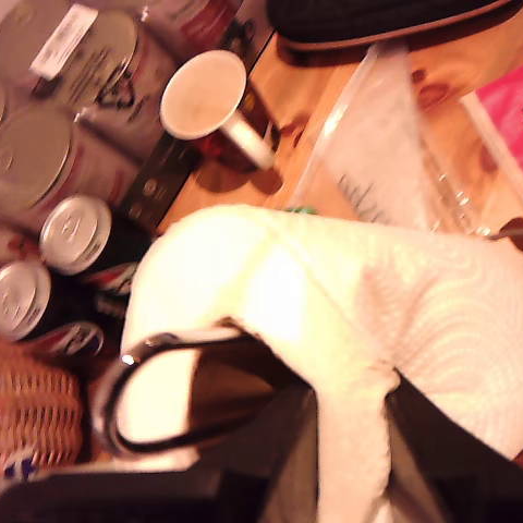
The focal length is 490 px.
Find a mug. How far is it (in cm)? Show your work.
Pixel: (211, 108)
Edge pixels: (183, 139), (259, 98)
Size in pixels = √((259 − 183)² + (139 − 98)²) = 86 px
True size ≈ 7.4 cm
Depth = focal length × true size ÷ size in pixels = 490 × 7.4 ÷ 86 = 42.2 cm
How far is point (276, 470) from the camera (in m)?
0.08
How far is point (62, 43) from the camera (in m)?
0.44
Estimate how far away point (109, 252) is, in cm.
37.5
